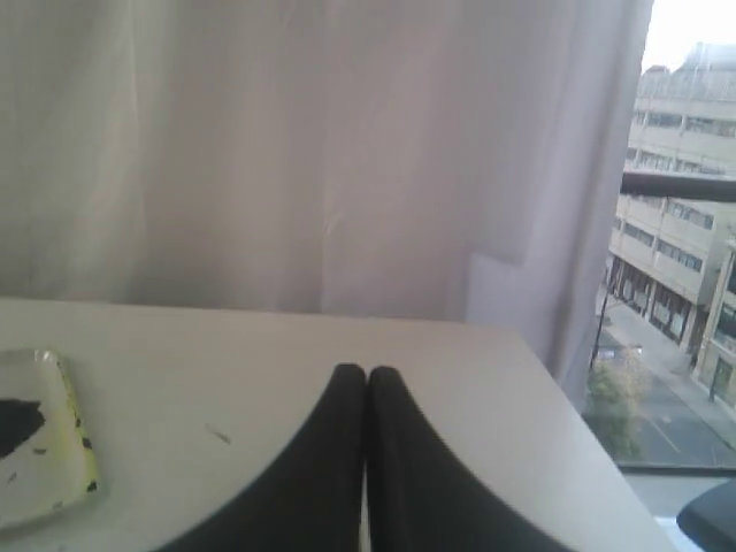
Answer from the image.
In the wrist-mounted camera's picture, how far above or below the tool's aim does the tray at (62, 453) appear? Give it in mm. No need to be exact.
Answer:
down by 242 millimeters
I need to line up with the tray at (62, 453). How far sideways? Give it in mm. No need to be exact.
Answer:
left by 242 millimeters
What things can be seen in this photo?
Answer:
There is a white table with a tray on it, a pale curtain, a dark gripper, part of a dark seat, and a window looking out on a street and a building.
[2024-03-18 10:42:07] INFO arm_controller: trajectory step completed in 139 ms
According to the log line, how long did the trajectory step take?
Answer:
The trajectory step took 139 ms.
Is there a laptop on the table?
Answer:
No, there is no laptop on the table.
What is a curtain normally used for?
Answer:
A curtain is normally used to cover a window to block light or give privacy.
